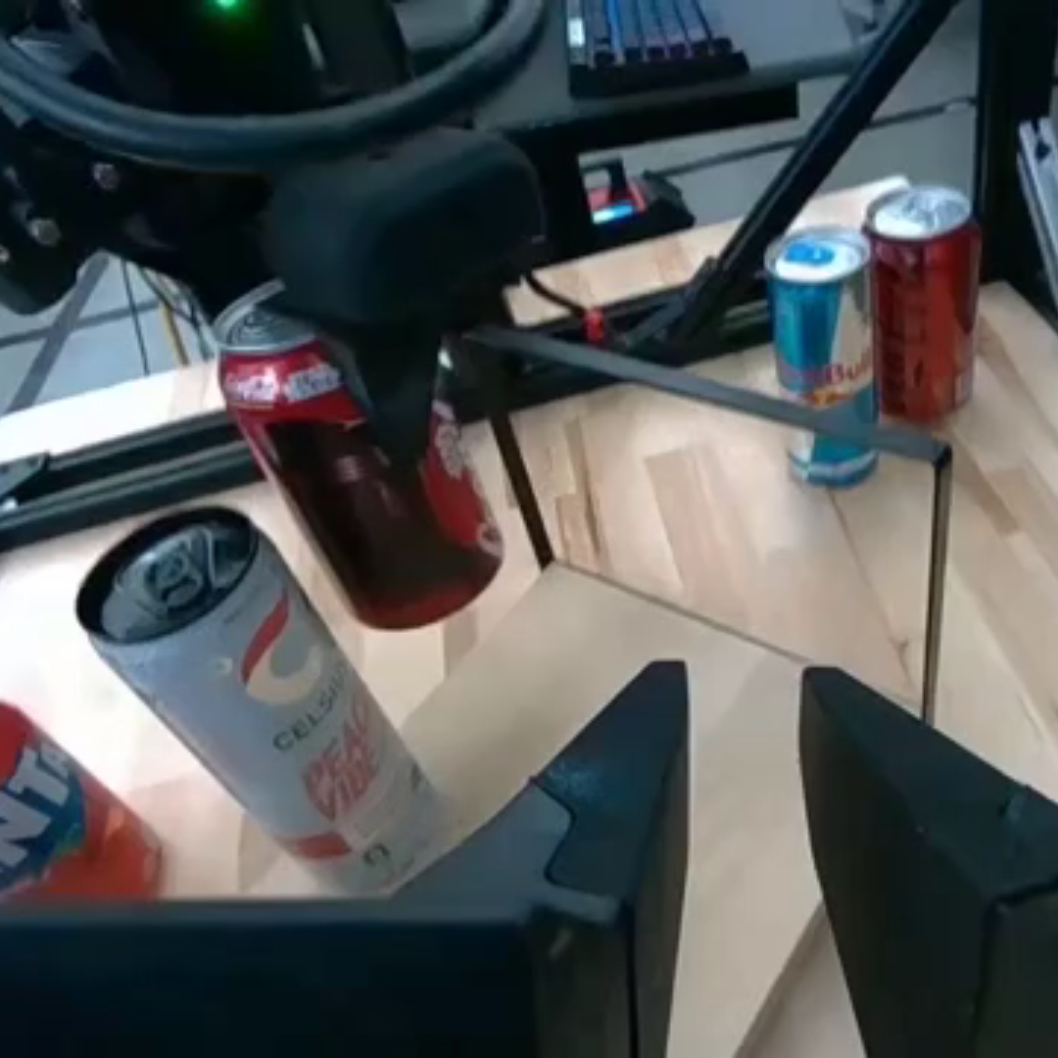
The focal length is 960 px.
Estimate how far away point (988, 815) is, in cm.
6.9
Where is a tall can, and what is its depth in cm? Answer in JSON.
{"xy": [201, 621], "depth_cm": 26.3}
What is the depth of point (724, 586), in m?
0.503
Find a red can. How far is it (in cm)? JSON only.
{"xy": [921, 221], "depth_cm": 49.0}
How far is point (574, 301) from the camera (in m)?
0.725
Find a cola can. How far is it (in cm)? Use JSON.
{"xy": [398, 524], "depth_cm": 32.8}
